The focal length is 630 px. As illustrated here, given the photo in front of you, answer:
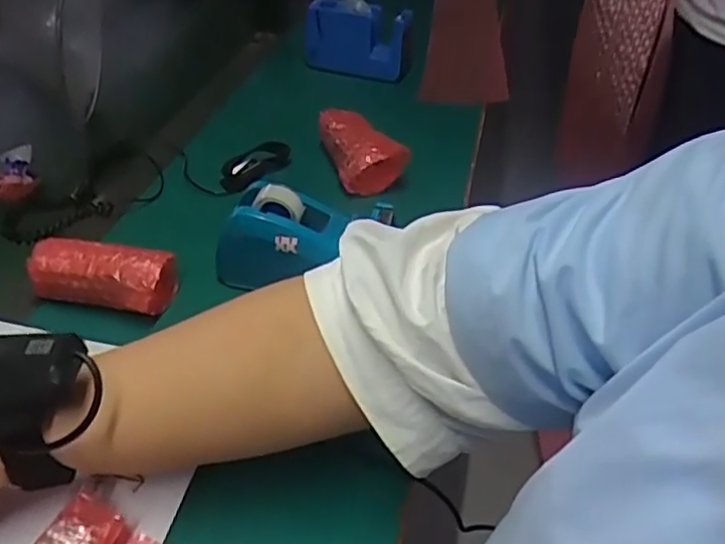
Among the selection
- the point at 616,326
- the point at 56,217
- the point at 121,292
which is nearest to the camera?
the point at 616,326

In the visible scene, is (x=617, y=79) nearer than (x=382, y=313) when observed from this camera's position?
No

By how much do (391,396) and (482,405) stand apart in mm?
43

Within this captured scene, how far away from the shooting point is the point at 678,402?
187 mm

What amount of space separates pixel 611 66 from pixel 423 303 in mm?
657

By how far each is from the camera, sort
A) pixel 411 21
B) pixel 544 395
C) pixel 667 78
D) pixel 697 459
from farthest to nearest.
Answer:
1. pixel 667 78
2. pixel 411 21
3. pixel 544 395
4. pixel 697 459

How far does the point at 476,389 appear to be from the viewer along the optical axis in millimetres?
294

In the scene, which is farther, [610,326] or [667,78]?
[667,78]

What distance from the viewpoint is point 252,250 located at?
485mm

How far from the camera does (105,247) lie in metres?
0.48

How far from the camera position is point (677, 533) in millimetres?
175

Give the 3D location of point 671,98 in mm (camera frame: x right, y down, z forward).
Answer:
(457, -258, 944)

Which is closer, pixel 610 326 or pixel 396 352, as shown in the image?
pixel 610 326

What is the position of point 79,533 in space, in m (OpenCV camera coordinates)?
(-0.146, 0.135, 0.324)

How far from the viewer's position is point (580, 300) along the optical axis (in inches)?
9.69

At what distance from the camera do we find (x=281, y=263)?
1.589ft

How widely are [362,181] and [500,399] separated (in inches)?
14.06

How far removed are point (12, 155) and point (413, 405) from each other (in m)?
0.49

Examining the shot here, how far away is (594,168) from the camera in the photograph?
92.1 centimetres

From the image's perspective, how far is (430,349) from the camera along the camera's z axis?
0.29 metres

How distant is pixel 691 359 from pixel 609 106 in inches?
28.58

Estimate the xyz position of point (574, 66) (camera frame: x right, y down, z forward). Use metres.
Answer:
(0.280, -0.271, 0.840)

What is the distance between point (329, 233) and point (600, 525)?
0.33 meters
